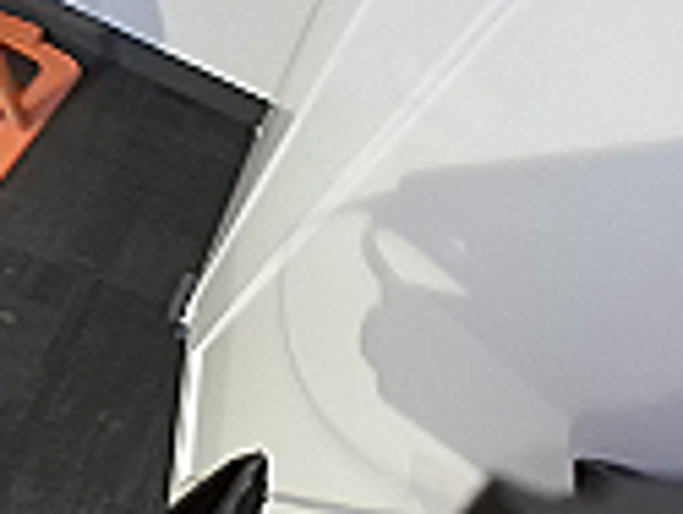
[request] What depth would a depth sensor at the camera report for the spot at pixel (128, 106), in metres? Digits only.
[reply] 1.058
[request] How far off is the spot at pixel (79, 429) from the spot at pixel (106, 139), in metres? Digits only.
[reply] 0.576
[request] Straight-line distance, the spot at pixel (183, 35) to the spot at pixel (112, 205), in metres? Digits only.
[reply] 0.377
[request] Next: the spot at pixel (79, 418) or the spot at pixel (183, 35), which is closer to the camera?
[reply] spot at pixel (79, 418)
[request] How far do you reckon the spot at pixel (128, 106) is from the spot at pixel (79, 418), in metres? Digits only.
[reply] 0.650
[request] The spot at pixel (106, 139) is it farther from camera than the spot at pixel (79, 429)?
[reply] Yes
